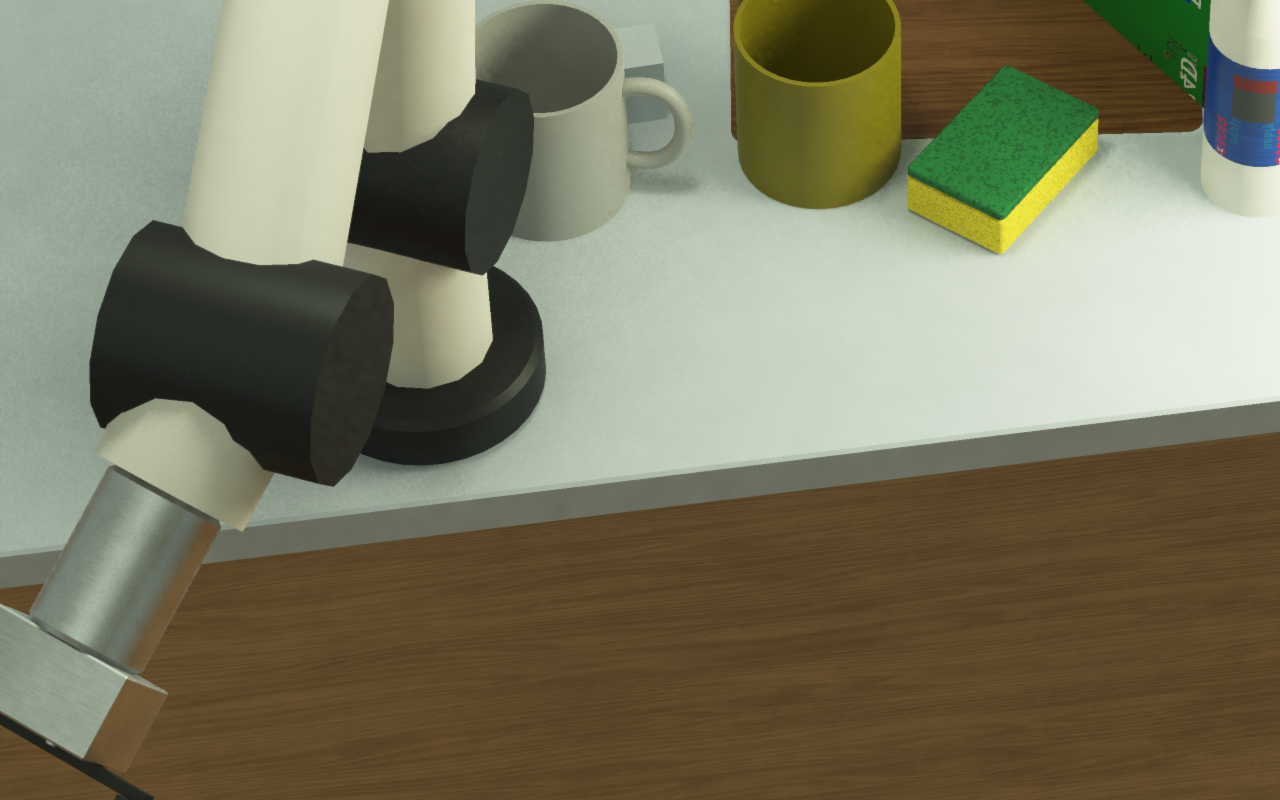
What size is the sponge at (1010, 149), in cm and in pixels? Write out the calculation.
Real span ≈ 10.3 cm
Edges: (941, 224), (1063, 92)
Span in pixels = √((1063 - 941)² + (224 - 92)²) = 180 px
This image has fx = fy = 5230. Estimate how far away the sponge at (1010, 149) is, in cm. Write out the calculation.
Depth = focal length × real span / span in pixels = 5230 × 10.3 / 180 = 299.3 cm
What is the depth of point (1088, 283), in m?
2.825
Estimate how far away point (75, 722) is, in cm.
229.2
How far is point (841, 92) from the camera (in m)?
2.802
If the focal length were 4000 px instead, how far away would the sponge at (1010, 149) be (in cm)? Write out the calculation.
Depth = focal length × real span / span in pixels = 4000 × 10.3 / 180 = 228.9 cm
